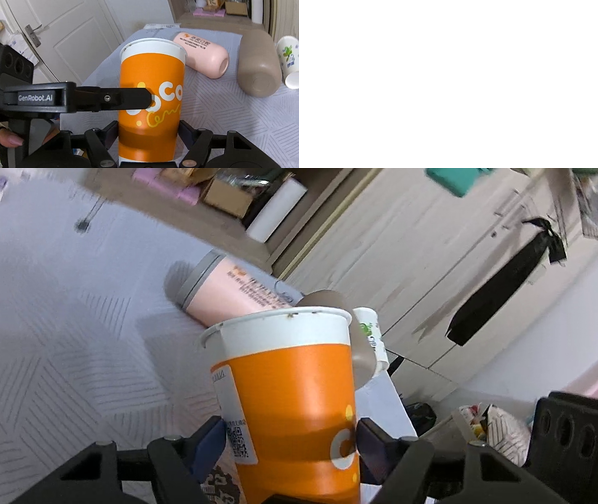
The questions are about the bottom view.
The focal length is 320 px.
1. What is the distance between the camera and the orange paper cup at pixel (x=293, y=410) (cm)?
12.5 cm.
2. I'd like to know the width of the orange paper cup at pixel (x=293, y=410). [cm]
6.0 cm.
